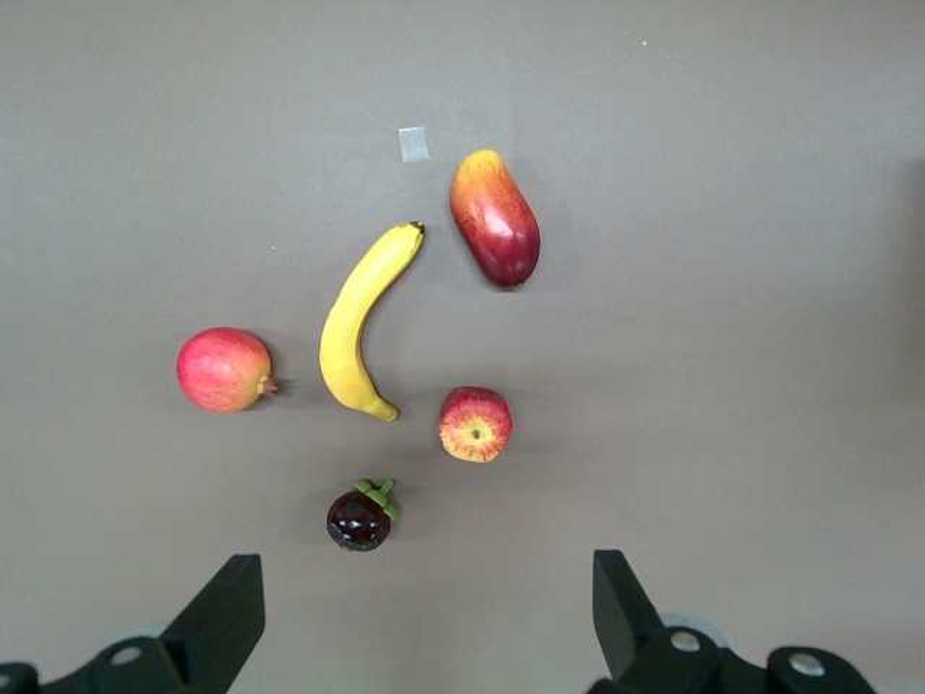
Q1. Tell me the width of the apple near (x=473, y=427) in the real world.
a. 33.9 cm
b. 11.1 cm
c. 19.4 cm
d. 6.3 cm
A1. d

